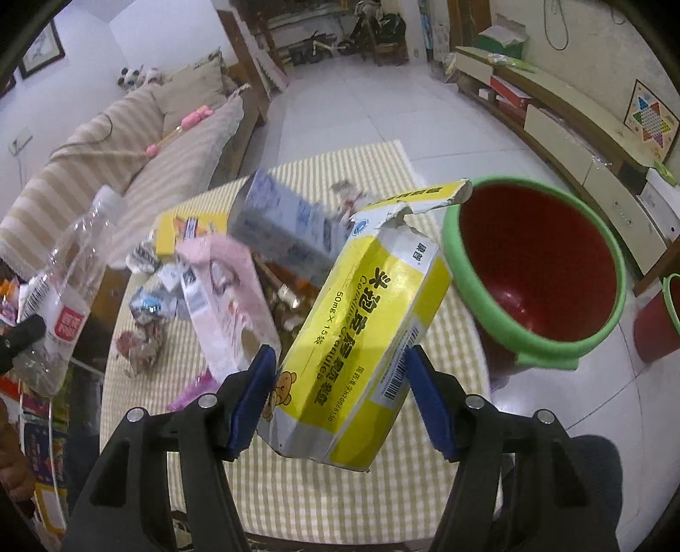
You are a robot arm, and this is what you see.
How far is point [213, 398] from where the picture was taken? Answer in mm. It's 70 mm away.
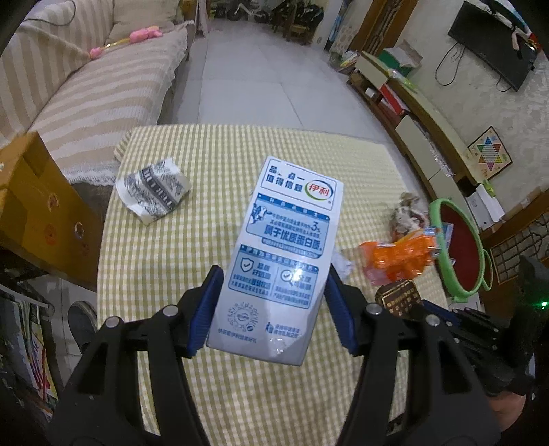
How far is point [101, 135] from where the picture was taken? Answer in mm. It's 340 mm away.
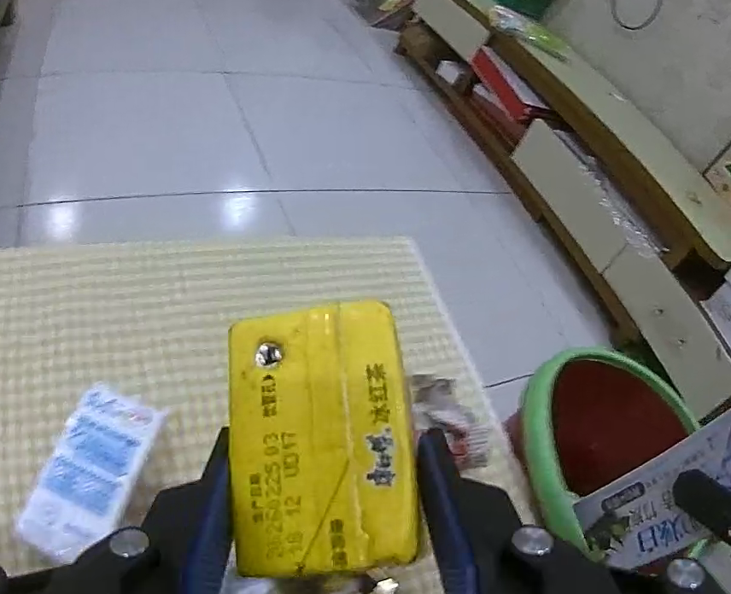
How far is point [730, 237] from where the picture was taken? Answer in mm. It's 1106 mm away.
